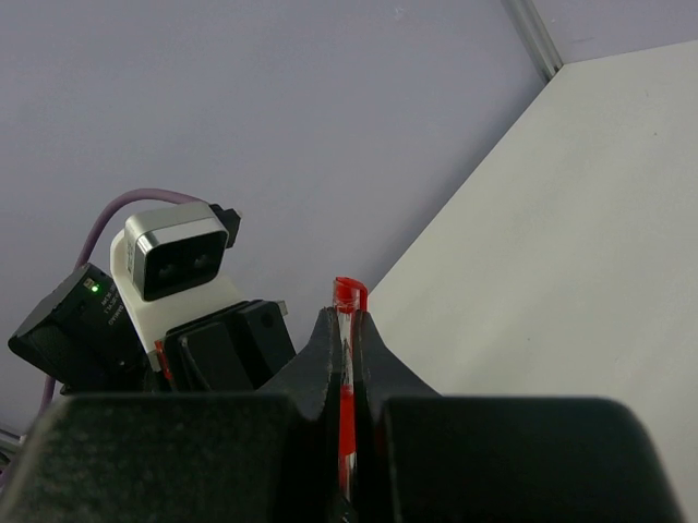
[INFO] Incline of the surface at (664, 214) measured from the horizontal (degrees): 0
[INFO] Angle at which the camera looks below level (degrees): 28
